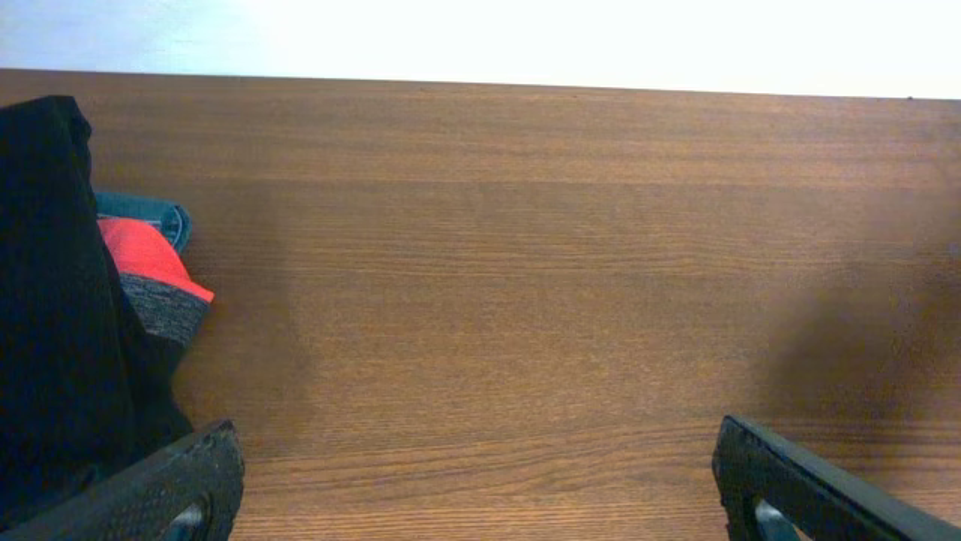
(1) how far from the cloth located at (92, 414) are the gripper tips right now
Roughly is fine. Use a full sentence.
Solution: Measured at the fingertips, my distance to the cloth located at (92, 414) is 9 in.
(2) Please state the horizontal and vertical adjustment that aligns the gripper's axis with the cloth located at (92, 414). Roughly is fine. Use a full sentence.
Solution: To center the cloth located at (92, 414) on the tool axis, the gripper moves 7 in to the left and 4 in down.
